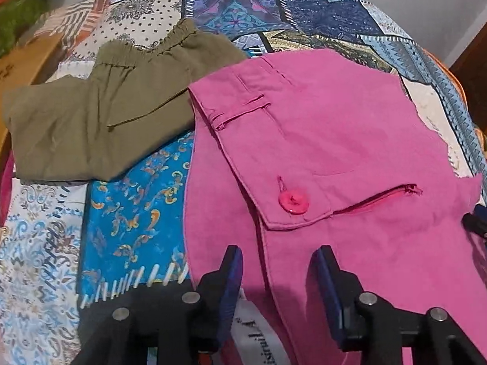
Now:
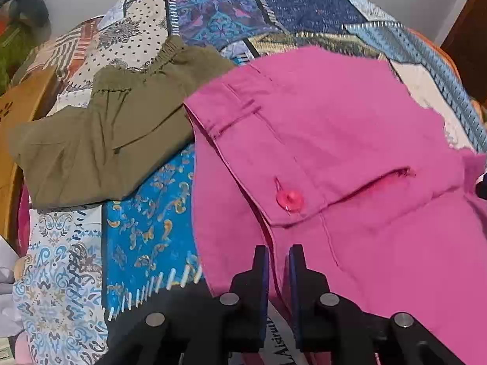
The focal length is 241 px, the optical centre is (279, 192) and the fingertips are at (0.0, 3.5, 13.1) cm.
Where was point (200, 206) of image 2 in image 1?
[194, 199]
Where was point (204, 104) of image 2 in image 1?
[210, 92]
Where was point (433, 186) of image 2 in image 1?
[435, 208]
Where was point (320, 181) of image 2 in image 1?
[326, 187]
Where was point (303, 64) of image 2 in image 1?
[317, 66]
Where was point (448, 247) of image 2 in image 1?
[442, 272]
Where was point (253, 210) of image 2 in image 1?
[250, 210]
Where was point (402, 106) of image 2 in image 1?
[411, 123]
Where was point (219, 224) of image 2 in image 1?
[212, 221]
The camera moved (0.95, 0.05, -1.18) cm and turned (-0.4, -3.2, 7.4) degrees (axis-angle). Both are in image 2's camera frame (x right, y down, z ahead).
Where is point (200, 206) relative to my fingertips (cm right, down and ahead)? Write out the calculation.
In image 1: (194, 199)
Lens distortion: small
Without the rotation = (194, 199) rotated by (0.4, 3.2, -7.4) degrees = (210, 207)
Disparity in x = 210 − 200 = 10 px
Pixels from centre = 210 − 279 = -69 px
Depth = (focal length × move right − pixels from centre × move ahead) ÷ disparity = (241 × 0.95 − (-69) × (-1.18)) ÷ 10 = (228.95 − 81.42) ÷ 10 = 147.53 ÷ 10 = 14.8 cm
Right of the camera ≈ -5.0 cm
Down from the camera ≈ 0.9 cm
Offset = (right, down, depth) − fingertips = (-5.0, 0.9, 14.8) − (0.0, 3.5, 13.1) = (-5.0, -2.6, 1.7) cm
Is that point where the fingertips would close? no
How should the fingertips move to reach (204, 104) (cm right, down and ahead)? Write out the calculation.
In image 1: (210, 92)
Lens distortion: too large to triangulate
Depth ≈ 20.7 cm
Right of the camera ≈ -7.0 cm
Down from the camera ≈ -8.2 cm
Offset = (right, down, depth) − fingertips = (-7.0, -8.2, 20.7) − (0.0, 3.5, 13.1) = (-7.0, -11.7, 7.6) cm
Is that point where the fingertips would close? no
